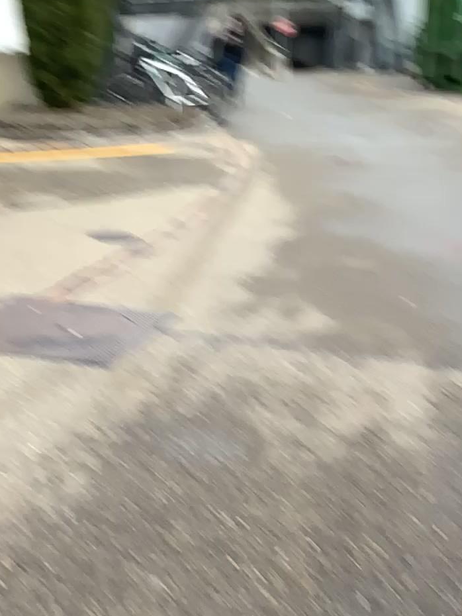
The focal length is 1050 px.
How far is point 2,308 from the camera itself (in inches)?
193

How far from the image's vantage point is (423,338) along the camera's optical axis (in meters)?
4.64

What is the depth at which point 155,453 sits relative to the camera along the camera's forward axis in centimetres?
336

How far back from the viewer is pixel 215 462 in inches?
130

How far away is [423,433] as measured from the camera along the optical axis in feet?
11.9

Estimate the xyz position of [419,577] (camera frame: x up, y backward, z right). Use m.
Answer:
(-0.69, -2.67, 0.48)

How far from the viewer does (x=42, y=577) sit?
2581 mm

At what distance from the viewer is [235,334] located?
469 centimetres

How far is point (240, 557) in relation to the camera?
2729 mm

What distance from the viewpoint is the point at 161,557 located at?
270 centimetres
